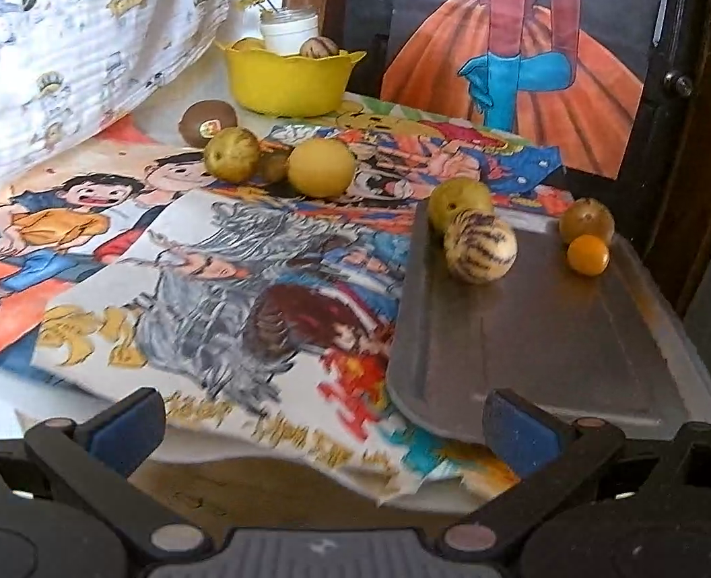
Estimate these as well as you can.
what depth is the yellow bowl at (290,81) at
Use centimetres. roughly 61.9 cm
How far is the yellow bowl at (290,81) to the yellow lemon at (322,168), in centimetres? roughly 27.3 cm
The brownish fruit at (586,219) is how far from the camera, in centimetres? roughly 39.7 cm
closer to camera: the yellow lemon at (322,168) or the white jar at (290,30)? the yellow lemon
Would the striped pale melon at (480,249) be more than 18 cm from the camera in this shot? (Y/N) Y
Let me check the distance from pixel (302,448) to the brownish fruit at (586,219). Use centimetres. roughly 33.0 cm
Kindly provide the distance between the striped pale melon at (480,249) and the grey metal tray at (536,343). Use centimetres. roughly 7.1 cm
